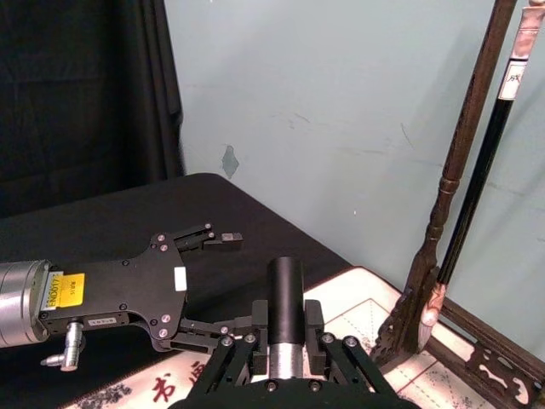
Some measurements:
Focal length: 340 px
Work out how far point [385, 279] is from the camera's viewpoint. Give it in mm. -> 447
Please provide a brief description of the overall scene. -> A black robotic gripper is visible at the left, above a surface covered in black cloth, while the fingers of another gripper appear at the bottom around a black cylindrical object with a silver-coloured section. On the right, a dark carved wooden stand and a slender black rod with pinkish ends rise above a pale mat printed with East Asian characters. A light blue-grey wall and a black curtain form the background.
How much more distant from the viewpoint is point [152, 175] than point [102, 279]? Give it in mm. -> 647
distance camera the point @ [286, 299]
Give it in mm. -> 162
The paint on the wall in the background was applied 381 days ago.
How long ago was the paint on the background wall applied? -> 381 days ago
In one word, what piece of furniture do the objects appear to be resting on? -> Table
